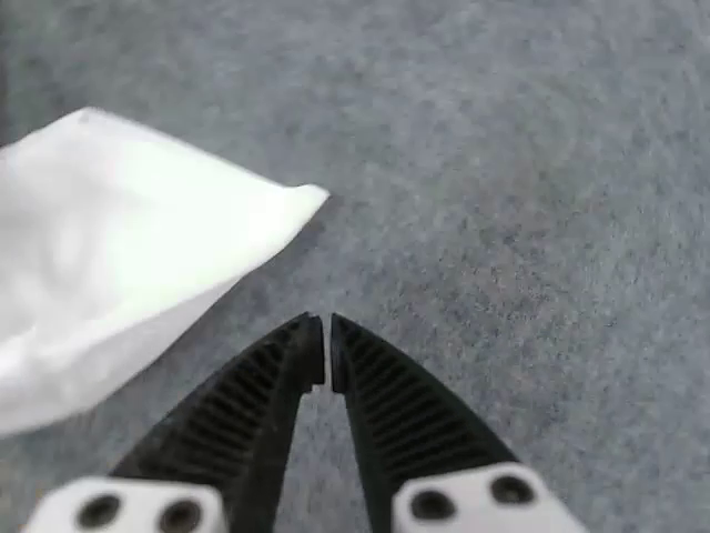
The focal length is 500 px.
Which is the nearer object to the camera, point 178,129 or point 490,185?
point 178,129

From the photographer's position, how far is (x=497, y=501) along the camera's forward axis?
0.074m

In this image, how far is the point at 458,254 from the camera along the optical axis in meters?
0.218

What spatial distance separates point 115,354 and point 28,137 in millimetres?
76

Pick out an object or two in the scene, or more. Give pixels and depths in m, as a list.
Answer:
- white shirt (145, 222): 0.173 m

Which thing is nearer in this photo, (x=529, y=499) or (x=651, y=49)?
(x=529, y=499)

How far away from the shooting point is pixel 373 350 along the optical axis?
0.117 metres

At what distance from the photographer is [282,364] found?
0.111m

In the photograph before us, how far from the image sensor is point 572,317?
0.243 m

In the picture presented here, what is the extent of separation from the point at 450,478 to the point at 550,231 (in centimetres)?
18.1

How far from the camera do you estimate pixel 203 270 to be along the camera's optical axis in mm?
182

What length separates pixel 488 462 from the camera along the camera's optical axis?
82 mm

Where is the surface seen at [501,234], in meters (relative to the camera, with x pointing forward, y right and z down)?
(0.224, 0.068, -0.011)

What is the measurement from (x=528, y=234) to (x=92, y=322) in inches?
7.13

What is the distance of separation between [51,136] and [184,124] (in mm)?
41

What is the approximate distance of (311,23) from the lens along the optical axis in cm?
18.6

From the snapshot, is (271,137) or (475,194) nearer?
(271,137)

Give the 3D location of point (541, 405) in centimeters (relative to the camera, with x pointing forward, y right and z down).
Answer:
(24.2, 9.2, 6.9)
